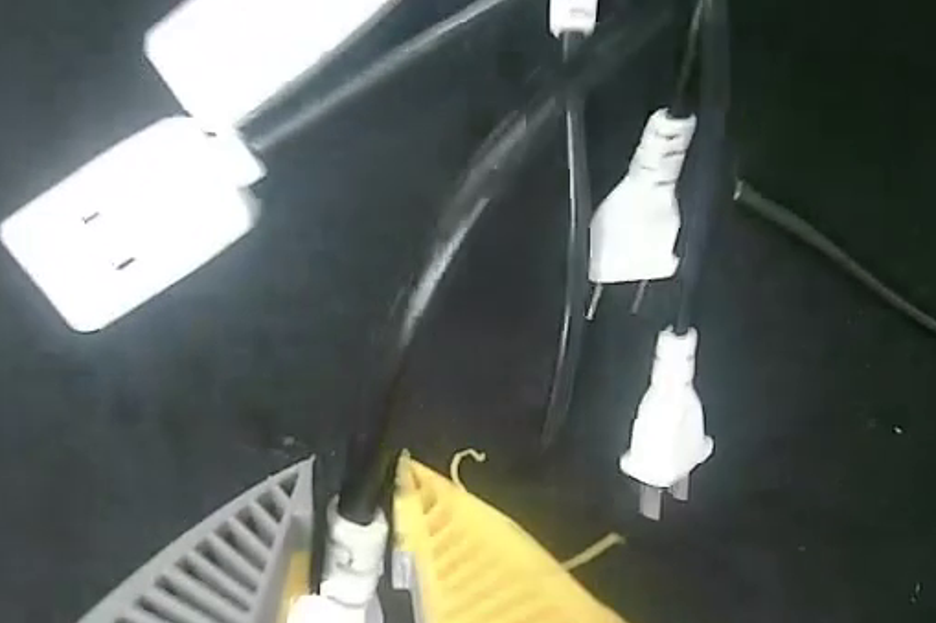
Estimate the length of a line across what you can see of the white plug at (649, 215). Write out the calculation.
Actual size ≈ 1.8 cm
Edge pixels: (598, 209), (678, 219)
Size in the image = √((678 - 598)² + (219 - 209)²) = 81 px
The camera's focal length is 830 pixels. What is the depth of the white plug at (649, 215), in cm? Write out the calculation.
Distance from the camera = focal length × actual size / size in the image = 830 × 1.8 / 81 = 18.4 cm
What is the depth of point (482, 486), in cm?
23.1
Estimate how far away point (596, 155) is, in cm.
19.3
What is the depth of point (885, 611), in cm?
24.4
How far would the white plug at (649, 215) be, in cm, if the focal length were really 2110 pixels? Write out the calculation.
Distance from the camera = focal length × actual size / size in the image = 2110 × 1.8 / 81 = 46.9 cm
